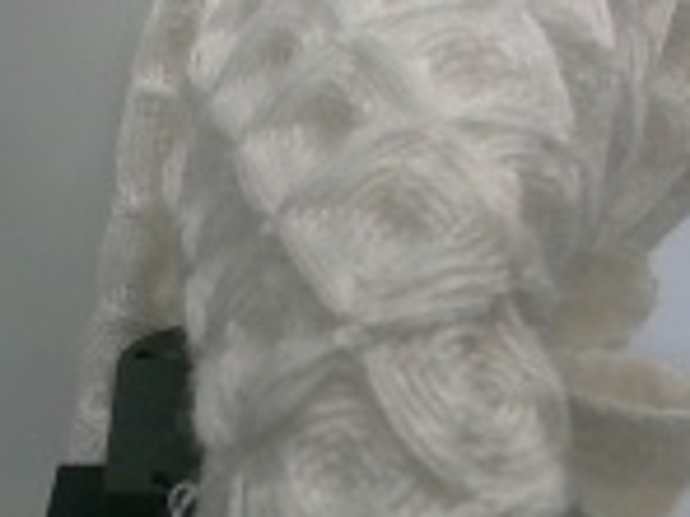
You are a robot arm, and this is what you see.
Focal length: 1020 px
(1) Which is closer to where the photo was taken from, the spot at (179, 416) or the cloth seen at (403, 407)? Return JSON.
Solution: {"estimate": "cloth seen at (403, 407)"}
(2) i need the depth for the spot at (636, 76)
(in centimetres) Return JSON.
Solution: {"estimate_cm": 8.7}
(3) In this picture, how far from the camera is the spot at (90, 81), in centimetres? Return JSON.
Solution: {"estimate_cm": 9.4}
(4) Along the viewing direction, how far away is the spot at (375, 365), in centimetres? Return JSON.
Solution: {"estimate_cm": 6.4}
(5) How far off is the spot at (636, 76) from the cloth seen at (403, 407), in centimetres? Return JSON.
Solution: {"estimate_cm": 3.9}
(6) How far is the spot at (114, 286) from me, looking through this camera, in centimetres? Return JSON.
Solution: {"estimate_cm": 10.1}
